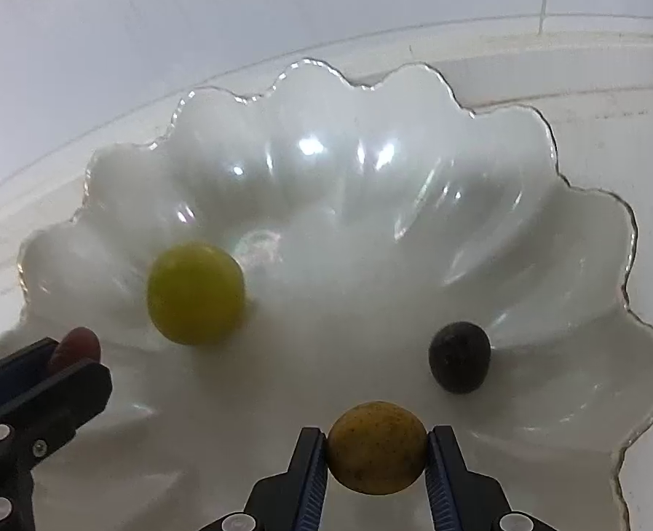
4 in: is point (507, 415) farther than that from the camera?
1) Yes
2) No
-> 1) Yes
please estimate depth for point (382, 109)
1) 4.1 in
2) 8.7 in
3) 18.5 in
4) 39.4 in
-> 2) 8.7 in
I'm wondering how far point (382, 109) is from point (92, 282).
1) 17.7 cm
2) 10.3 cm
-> 1) 17.7 cm
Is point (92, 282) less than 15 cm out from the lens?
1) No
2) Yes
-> 1) No
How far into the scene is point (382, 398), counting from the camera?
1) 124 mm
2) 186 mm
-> 2) 186 mm
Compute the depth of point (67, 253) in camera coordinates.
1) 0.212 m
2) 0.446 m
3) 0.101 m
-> 1) 0.212 m
